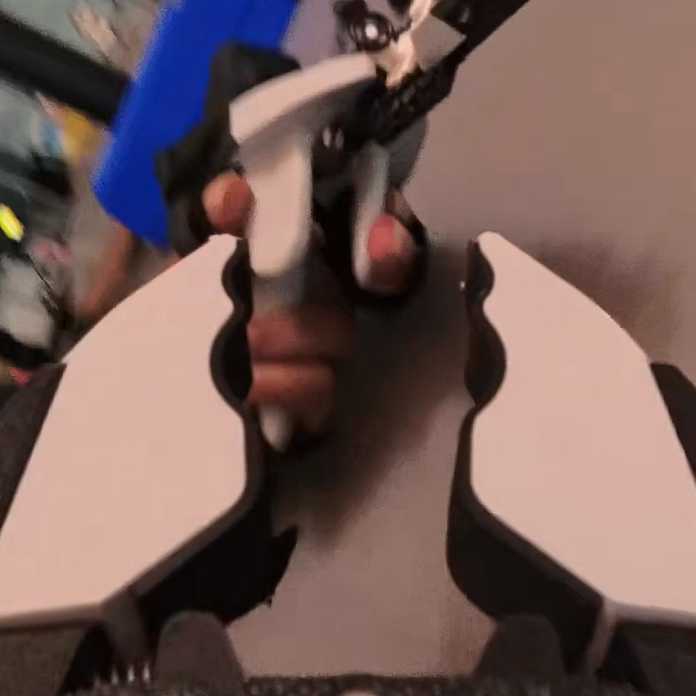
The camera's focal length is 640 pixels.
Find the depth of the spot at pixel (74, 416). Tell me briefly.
Approximately 8.5 cm.
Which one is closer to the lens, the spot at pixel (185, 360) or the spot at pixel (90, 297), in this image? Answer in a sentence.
It looks like the spot at pixel (185, 360) is nearer.
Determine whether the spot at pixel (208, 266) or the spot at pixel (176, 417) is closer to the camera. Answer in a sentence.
That's the spot at pixel (176, 417).
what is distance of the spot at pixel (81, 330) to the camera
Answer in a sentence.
I'd estimate 80.3 cm.
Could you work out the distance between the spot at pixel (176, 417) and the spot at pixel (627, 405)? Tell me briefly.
6.0 cm or so.
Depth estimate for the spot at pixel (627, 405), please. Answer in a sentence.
It's 8.6 cm away.
